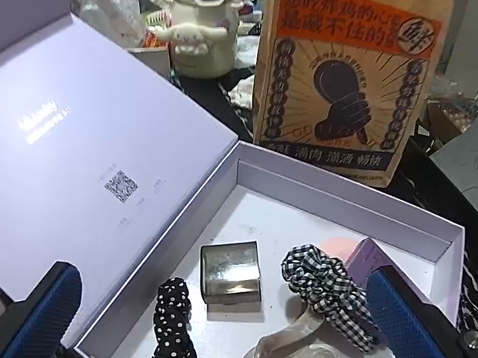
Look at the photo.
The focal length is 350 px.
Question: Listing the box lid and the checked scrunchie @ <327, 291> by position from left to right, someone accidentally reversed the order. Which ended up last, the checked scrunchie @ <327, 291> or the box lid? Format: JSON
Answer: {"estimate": "the box lid"}

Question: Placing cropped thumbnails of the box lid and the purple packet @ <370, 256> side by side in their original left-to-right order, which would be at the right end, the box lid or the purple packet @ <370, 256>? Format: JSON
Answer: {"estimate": "the purple packet"}

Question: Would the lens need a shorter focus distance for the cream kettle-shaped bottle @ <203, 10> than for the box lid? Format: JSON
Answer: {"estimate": "no"}

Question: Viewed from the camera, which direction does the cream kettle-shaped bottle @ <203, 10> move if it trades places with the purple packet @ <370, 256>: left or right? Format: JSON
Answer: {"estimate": "right"}

